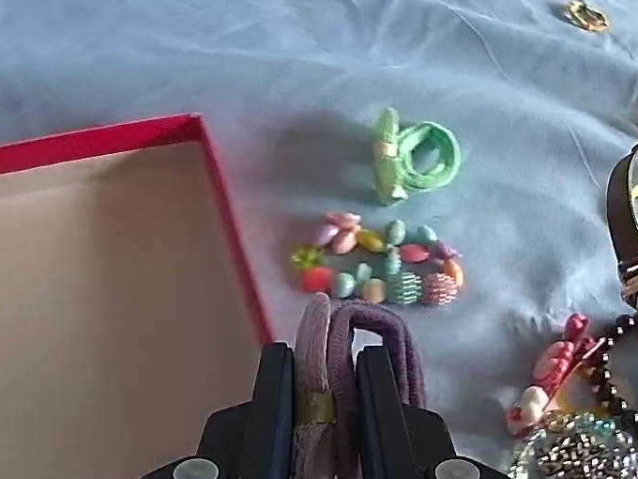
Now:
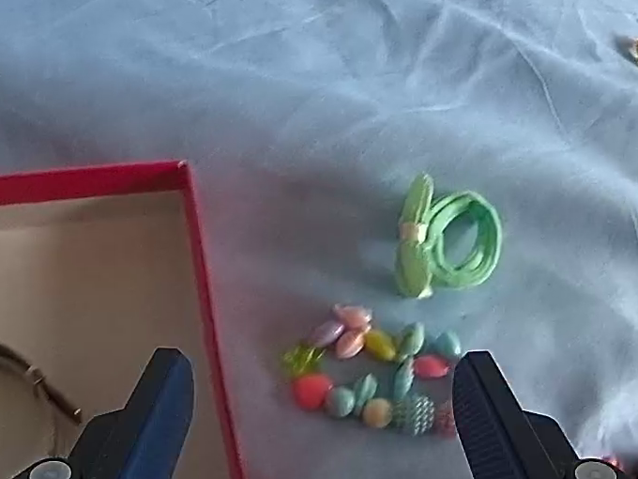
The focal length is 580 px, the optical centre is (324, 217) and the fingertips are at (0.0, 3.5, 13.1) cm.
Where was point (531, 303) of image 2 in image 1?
[492, 205]
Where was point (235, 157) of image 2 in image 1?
[235, 116]
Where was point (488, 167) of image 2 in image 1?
[441, 103]
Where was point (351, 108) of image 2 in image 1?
[324, 70]
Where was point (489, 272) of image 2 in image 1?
[451, 176]
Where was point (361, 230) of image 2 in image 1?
[342, 159]
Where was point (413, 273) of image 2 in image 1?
[388, 178]
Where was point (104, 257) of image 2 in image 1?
[136, 201]
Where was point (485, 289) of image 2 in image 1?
[451, 195]
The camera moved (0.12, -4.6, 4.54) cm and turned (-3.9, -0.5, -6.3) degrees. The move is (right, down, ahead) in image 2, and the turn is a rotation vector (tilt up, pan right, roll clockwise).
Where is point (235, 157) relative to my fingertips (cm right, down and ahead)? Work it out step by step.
In image 1: (235, 116)
Lens distortion: small
Without the rotation = (235, 116) rotated by (3.9, 0.5, 6.3) degrees = (253, 66)
Parallax in y = 66 − 157 = -91 px
Pixels from centre = 66 − 217 = -151 px
Depth = (focal length × move down − pixels from centre × move ahead) / parallax = (580 × (-4.6) − (-151) × 4.54) / (-91) = (-2668 − (-685.54)) / (-91) = -1982.46 / (-91) = 21.8 cm
Right of the camera = (x − centre x) × depth / focal length = (235 − 324) × 21.8 / 580 = -3.3 cm
Down from the camera = (y − centre y) × depth / focal length = (157 − 217) × 21.8 / 580 = -2.3 cm
From the fingertips = (right, down, depth) − fingertips = (-3.3, -2.3, 21.8) − (0.0, 3.5, 13.1) = (-3.3, -5.8, 8.7) cm
Between the fingers? no
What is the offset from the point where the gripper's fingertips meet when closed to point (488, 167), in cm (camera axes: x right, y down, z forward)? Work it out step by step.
In image 1: (441, 103)
Lens distortion: small
Without the rotation = (441, 103) rotated by (3.9, 0.5, 6.3) degrees = (462, 75)
Parallax in y = 75 − 167 = -92 px
Pixels from centre = 75 − 217 = -142 px
Depth = (focal length × move down − pixels from centre × move ahead) / parallax = (580 × (-4.6) − (-142) × 4.54) / (-92) = (-2668 − (-644.68)) / (-92) = -2023.32 / (-92) = 22.0 cm
Right of the camera ≈ 6.4 cm
Down from the camera ≈ -1.9 cm
From the fingertips = (right, down, depth) − fingertips = (6.4, -1.9, 22.0) − (0.0, 3.5, 13.1) = (6.4, -5.4, 8.9) cm
Between the fingers? no
